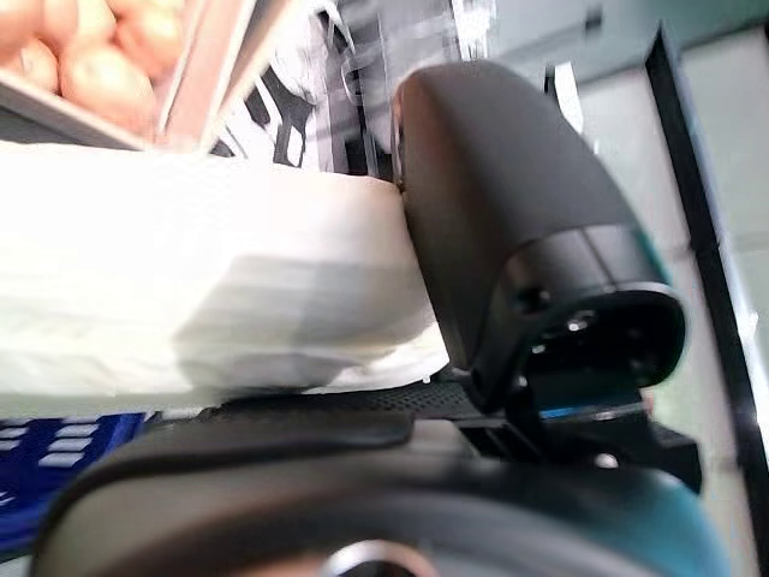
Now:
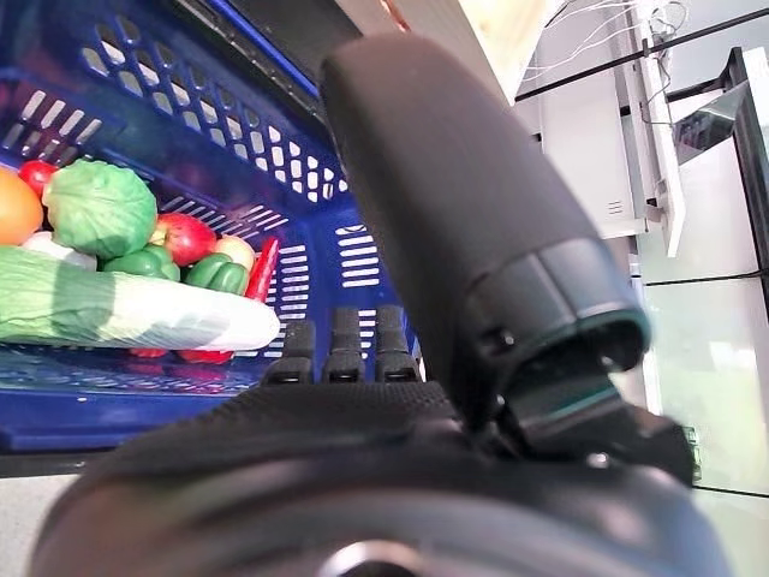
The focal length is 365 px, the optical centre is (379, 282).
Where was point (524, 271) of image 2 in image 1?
moved
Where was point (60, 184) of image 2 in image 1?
out of view
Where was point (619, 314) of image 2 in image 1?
on the gripper
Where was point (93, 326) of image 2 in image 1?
out of view
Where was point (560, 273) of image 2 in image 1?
moved
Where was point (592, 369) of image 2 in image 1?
on the gripper
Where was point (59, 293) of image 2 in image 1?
out of view
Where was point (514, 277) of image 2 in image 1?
moved
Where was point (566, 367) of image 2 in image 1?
on the gripper
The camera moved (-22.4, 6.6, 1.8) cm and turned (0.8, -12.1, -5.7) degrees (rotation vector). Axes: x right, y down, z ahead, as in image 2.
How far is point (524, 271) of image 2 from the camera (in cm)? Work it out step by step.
Match in image 1: it moved, so can't triangulate
Depth by eye ~ 5.2 cm
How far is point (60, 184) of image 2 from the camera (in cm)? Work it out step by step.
Match in image 1: out of view, so can't triangulate
Depth by eye ~ 33.7 cm
